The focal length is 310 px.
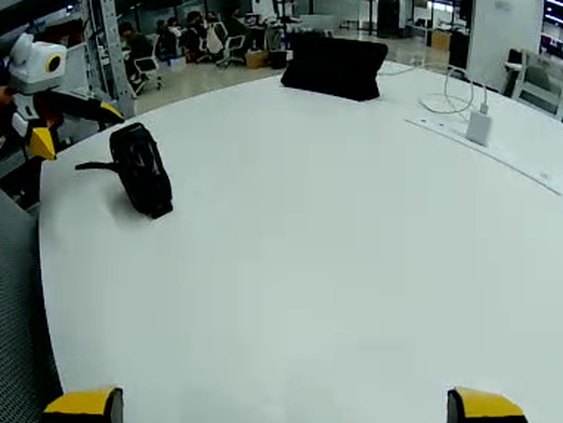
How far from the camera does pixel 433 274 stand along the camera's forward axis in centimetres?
23.1

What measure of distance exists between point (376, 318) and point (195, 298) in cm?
13.3

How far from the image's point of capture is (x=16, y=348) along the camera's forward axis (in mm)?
175

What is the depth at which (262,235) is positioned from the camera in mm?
279

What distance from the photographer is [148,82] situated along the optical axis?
388.0cm

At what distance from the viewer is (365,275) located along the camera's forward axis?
0.234 metres

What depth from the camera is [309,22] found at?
4.877 meters

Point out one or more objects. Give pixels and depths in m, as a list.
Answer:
- tape measure (141, 169): 0.296 m

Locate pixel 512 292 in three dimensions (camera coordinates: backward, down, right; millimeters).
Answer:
(-207, 62, 196)

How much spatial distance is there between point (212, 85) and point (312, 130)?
368.9 centimetres

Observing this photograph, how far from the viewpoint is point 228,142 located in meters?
0.453

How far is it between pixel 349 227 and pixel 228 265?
115mm

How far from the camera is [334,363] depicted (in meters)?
0.176

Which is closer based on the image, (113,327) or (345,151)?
(113,327)

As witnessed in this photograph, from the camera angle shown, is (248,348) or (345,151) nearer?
(248,348)

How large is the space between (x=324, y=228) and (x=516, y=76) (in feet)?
12.666

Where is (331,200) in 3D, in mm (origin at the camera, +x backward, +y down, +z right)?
(-319, -12, 51)

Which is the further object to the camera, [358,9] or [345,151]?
[358,9]
